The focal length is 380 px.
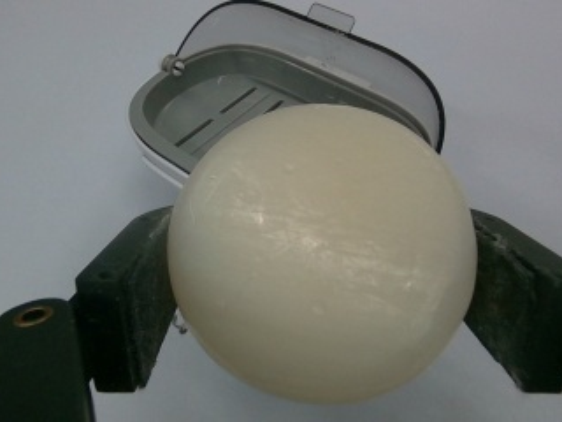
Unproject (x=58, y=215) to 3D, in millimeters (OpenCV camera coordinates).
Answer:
(-122, 2, 209)

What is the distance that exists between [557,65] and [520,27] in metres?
0.032

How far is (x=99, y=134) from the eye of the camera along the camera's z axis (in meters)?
0.229

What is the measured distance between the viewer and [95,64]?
257mm

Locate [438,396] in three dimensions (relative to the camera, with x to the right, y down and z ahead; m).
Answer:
(0.060, 0.071, 0.146)

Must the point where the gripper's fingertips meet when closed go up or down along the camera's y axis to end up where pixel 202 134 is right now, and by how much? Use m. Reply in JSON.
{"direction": "up", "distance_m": 0.040}

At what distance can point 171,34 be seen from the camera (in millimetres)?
256

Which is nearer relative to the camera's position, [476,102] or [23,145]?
[476,102]

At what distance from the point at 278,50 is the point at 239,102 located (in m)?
0.029

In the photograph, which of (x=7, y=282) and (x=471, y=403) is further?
(x=7, y=282)

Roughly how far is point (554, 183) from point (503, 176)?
2.2cm

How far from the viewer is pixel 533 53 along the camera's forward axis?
204 mm

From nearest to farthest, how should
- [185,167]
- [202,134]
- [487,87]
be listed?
[185,167] → [202,134] → [487,87]

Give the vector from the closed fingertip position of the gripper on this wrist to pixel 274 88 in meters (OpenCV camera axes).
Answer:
(-0.012, -0.066, 0.073)

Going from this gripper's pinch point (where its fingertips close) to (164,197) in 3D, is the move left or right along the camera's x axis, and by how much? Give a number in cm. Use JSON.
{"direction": "left", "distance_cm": 7.1}

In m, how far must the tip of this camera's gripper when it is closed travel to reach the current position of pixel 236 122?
0.082

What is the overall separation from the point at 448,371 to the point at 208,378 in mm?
98

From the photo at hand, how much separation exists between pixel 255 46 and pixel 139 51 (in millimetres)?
119

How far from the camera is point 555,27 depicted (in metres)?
0.208

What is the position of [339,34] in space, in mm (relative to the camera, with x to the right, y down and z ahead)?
(24, -71, 152)

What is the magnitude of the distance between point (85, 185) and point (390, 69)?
17.2 centimetres

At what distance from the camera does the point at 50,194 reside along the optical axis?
21.6 centimetres

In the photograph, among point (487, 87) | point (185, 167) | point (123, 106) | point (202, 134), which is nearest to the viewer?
point (185, 167)

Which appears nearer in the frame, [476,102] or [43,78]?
[476,102]

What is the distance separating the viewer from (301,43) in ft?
0.534

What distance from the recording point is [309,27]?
6.20 inches

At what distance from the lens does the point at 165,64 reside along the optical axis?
6.98 inches
